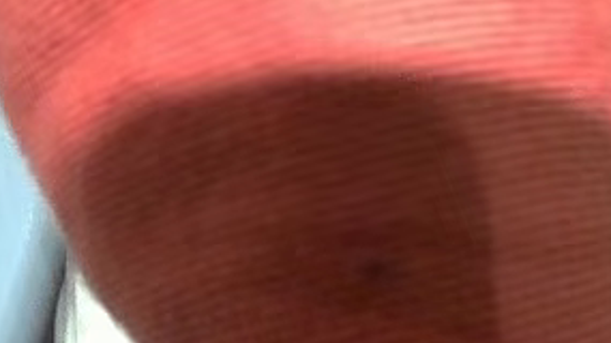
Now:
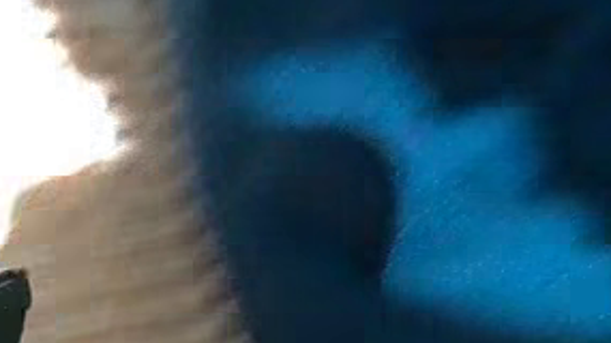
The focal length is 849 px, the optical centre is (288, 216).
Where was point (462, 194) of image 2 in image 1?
out of view
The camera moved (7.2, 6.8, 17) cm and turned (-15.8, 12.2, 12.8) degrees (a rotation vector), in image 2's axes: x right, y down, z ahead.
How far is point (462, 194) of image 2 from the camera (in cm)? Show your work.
In image 1: out of view, so can't triangulate
Depth by eye ≈ 11.8 cm
